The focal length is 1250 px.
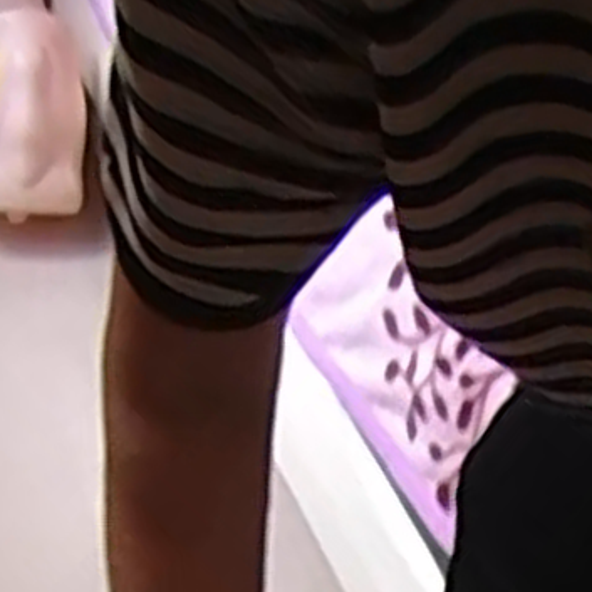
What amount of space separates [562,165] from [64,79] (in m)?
1.480

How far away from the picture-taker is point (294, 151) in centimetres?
31.6

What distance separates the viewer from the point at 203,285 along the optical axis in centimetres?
34.8

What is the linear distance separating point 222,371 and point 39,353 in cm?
137.4

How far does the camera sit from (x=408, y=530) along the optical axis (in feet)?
3.345

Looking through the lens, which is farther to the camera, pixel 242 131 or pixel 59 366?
pixel 59 366

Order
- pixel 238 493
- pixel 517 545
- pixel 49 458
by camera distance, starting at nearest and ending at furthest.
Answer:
1. pixel 238 493
2. pixel 517 545
3. pixel 49 458

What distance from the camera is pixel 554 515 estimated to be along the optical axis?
0.548 meters

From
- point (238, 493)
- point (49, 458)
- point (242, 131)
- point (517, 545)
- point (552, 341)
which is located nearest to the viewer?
point (242, 131)

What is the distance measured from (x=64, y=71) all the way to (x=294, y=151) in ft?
4.746

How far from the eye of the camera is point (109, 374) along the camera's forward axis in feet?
1.326

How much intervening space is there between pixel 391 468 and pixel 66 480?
660 millimetres

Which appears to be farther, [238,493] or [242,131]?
[238,493]

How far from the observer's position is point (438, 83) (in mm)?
279

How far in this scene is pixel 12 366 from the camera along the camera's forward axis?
1.714 m

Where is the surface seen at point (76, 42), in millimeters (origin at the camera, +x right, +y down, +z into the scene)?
(-304, -350, 1727)

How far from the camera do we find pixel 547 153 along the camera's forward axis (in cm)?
29.8

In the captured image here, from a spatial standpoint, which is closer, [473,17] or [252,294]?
[473,17]

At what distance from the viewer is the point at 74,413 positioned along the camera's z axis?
5.456ft

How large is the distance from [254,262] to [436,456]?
0.563 meters

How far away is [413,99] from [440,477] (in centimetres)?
63.1

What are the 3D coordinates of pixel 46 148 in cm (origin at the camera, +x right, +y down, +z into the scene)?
(-34.2, -20.2, 169.7)

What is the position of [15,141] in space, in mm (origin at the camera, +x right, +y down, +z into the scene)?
(-370, -205, 1638)
